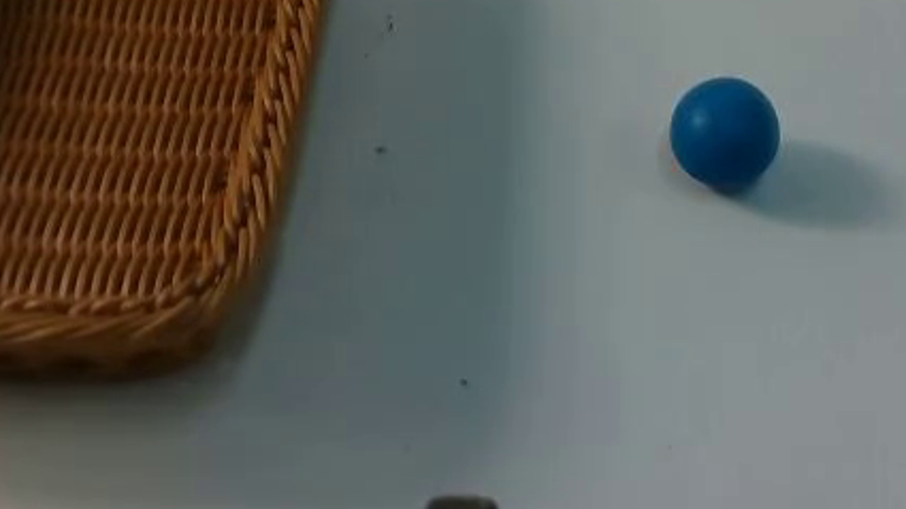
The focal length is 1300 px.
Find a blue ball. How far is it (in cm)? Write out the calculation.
Pixel: (723, 133)
Edge pixels: (680, 97), (768, 167)
Apparent span = sqrt((768 - 680)**2 + (167 - 97)**2) = 112 px
Actual span ~ 4.4 cm
Distance from the camera = focal length * actual span / apparent span = 1300 * 4.4 / 112 = 51.1 cm
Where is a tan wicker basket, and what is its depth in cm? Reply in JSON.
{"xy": [86, 58], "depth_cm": 52.8}
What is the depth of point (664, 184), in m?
0.51
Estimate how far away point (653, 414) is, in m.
0.45
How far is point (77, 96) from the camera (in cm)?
51.5
